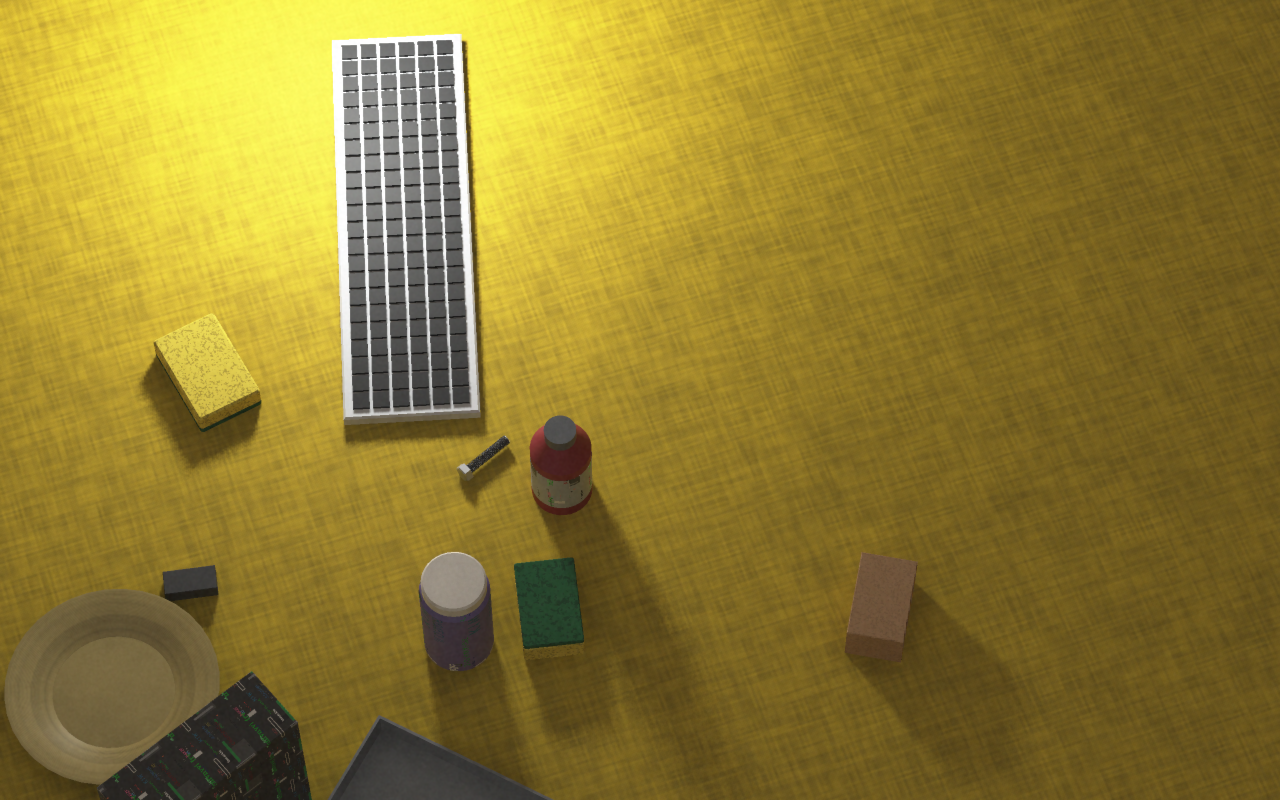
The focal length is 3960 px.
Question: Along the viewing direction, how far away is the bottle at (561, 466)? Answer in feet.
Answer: Maybe 12.0 feet.

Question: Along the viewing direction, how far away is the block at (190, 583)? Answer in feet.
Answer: Maybe 12.1 feet.

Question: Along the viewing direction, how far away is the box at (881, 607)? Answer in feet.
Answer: Maybe 11.9 feet.

